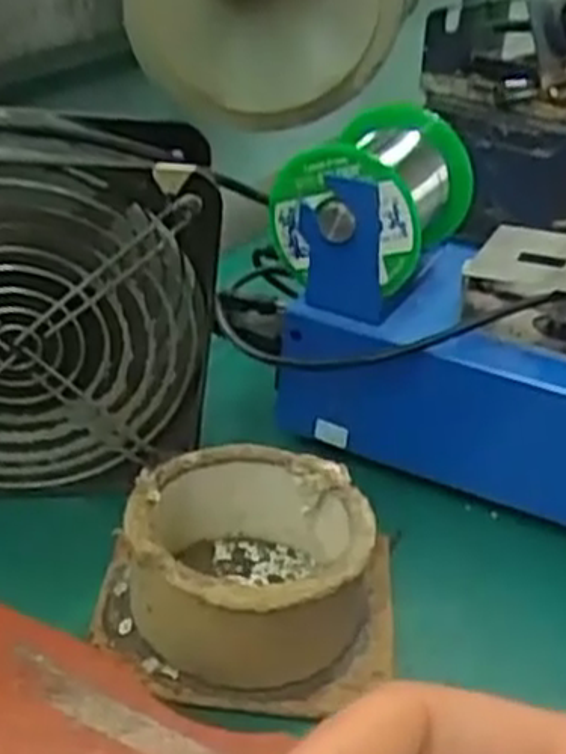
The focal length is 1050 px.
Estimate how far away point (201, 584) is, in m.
0.356
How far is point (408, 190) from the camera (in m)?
0.448
